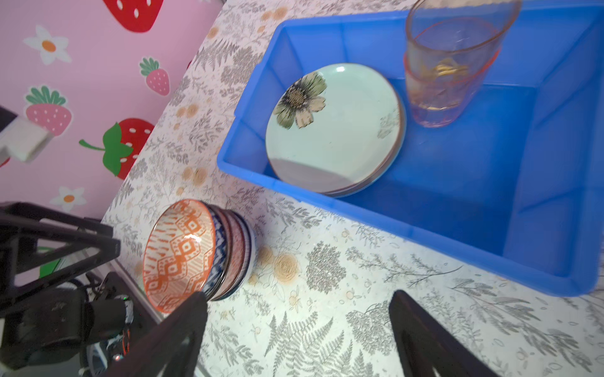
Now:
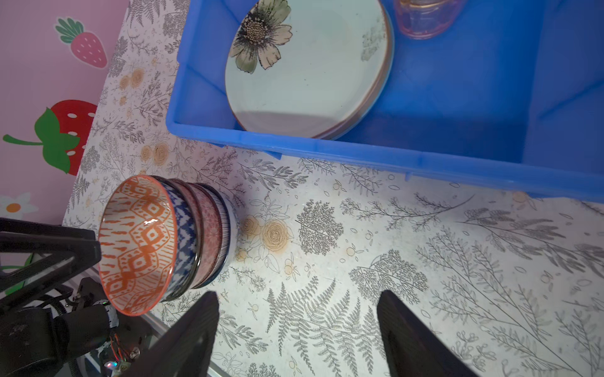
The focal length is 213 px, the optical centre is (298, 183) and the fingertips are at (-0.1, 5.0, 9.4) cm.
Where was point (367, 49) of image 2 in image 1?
[383, 130]
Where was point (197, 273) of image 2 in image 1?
[220, 287]
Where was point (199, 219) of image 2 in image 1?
[230, 242]
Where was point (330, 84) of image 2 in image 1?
[350, 150]
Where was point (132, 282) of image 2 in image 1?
[165, 284]
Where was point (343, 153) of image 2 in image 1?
[352, 213]
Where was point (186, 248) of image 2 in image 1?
[217, 265]
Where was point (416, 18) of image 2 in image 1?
[425, 113]
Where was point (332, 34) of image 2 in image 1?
[357, 111]
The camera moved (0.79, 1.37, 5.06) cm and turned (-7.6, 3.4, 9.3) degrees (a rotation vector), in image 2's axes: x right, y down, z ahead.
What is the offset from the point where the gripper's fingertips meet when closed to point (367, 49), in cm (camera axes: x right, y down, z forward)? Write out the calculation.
Match in image 1: (383, 130)
Lens distortion: small, but non-square pixels can throw off triangulation
Depth by eye ≈ 22.4 cm
Right of the camera ≈ 7.4 cm
Down from the camera ≈ -13.3 cm
From the fingertips = (right, down, depth) - fingertips = (7.4, -13.3, 22.4) - (-0.1, 5.0, 9.4) = (7.5, -18.3, 13.0) cm
Between the fingers? no
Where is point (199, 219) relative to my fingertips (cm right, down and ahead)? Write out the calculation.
Match in image 1: (230, 242)
Lens distortion: small
With the camera's turn undone = (230, 242) rotated by (7.6, -3.4, -9.3) degrees = (226, 224)
Parallax in x = 226 - 199 = 27 px
Pixels from centre = 226 - 298 = -72 px
Depth = (focal length · move right - pixels from centre · move ahead) / parallax = (213 · 0.79 - (-72) · 5.06) / 27 = (168.27 - (-364.32)) / 27 = 532.59 / 27 = 19.7 cm
Right of the camera ≈ -9.2 cm
Down from the camera ≈ 3.1 cm
From the fingertips = (right, down, depth) - fingertips = (-9.2, 3.1, 19.7) - (-0.1, 5.0, 9.4) = (-9.1, -1.9, 10.3) cm
Between the fingers? no
